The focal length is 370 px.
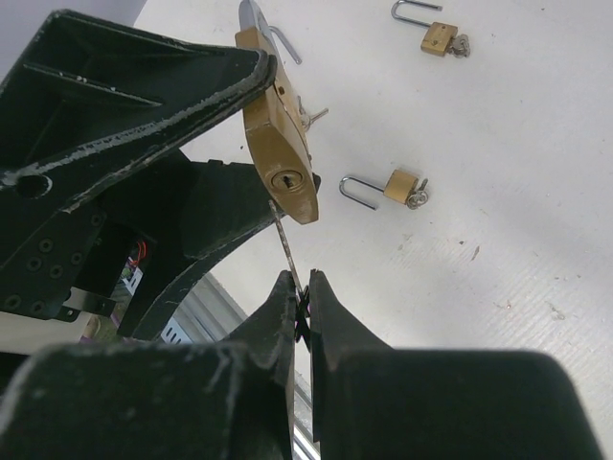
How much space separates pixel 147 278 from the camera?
0.187 meters

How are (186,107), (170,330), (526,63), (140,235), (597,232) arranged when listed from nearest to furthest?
(186,107)
(140,235)
(597,232)
(526,63)
(170,330)

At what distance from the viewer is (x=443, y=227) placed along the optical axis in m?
0.377

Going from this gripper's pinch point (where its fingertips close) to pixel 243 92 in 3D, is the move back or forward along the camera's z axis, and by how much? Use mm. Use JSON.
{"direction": "back", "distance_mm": 32}

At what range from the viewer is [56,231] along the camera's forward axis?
14.7 cm

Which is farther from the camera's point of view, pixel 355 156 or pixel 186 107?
pixel 355 156

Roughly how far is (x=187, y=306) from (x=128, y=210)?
0.364 metres

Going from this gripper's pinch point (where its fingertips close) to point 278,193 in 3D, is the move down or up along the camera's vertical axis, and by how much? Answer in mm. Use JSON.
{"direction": "up", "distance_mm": 33}

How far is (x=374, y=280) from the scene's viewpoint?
1.327 feet

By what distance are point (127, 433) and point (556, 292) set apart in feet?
1.274

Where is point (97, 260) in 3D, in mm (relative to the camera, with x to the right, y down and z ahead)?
(-105, 14, 184)

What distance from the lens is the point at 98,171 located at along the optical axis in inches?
4.65

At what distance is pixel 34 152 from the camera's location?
5.01 inches

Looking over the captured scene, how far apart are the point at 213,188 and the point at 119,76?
0.074m

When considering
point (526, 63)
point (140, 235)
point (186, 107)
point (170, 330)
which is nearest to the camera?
point (186, 107)

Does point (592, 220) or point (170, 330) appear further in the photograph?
point (170, 330)

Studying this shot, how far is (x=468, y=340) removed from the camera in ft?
1.186

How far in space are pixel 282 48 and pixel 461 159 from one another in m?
0.265

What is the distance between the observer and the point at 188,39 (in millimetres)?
540

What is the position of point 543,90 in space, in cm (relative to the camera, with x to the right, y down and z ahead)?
(22.1, -13.3, 34.6)

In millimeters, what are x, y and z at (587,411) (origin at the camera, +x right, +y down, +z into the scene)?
(242, 155, 319)

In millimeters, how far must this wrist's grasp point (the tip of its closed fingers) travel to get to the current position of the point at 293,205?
31

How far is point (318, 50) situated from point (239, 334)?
44.0cm

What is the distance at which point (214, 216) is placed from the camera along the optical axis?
189 mm

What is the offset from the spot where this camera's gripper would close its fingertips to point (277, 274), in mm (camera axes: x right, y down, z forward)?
(-36, 33, 305)

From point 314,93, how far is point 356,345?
1.369 feet

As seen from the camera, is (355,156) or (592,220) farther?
(355,156)
